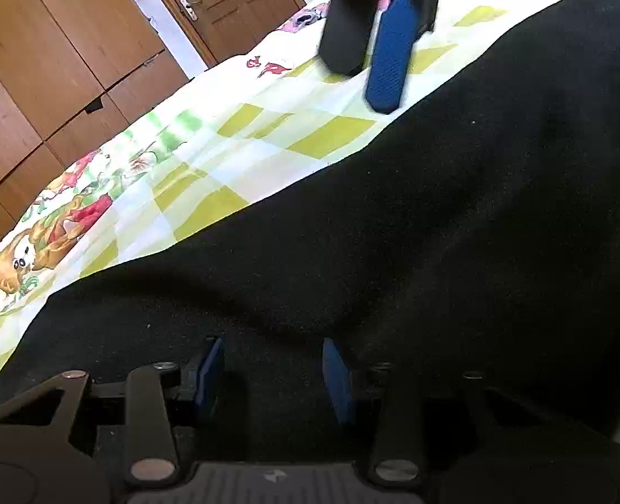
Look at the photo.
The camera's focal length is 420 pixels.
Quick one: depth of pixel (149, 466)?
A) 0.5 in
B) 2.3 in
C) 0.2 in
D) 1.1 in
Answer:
B) 2.3 in
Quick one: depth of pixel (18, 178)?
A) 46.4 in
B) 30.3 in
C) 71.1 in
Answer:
C) 71.1 in
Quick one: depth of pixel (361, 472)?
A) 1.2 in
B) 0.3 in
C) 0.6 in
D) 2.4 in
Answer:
D) 2.4 in
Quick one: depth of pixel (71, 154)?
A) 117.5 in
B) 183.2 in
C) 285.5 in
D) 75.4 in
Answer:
D) 75.4 in
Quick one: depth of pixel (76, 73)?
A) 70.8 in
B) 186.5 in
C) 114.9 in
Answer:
A) 70.8 in
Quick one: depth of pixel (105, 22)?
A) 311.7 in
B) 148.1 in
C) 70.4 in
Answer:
C) 70.4 in
